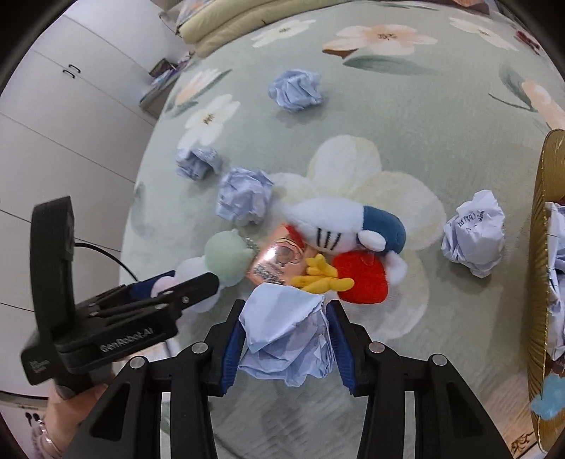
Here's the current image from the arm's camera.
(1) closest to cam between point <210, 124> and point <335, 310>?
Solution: Point <335, 310>.
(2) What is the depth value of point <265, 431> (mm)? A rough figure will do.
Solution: Approx. 156 millimeters.
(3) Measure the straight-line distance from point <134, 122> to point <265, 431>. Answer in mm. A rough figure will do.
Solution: Approx. 1555 millimeters.
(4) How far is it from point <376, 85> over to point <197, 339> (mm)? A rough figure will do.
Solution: Approx. 366 millimeters.
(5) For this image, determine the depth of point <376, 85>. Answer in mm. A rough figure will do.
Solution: Approx. 195 millimeters.
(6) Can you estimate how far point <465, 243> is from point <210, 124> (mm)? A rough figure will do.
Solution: Approx. 379 millimeters.
